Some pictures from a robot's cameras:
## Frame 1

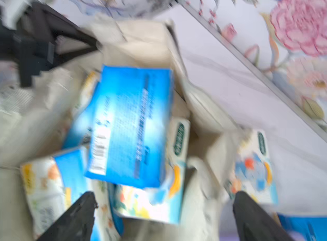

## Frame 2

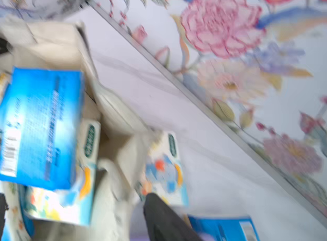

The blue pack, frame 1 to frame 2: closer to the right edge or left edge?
Left edge

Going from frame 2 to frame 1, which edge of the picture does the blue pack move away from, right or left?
Left

